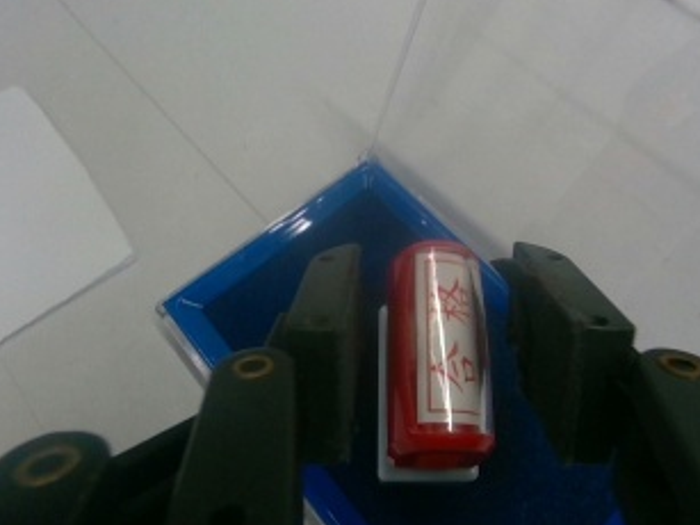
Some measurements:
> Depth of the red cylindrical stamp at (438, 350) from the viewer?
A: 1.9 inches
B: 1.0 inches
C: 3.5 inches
C
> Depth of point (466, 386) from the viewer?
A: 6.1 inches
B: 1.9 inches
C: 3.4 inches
C
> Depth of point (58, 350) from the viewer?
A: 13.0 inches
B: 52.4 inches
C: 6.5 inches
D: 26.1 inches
C
